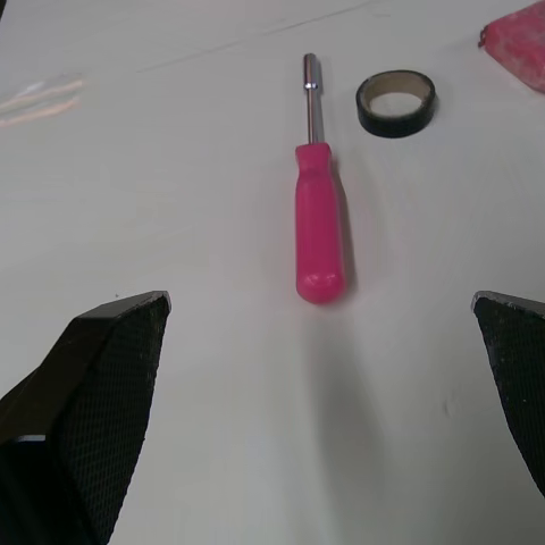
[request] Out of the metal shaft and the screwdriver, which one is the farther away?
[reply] The metal shaft.
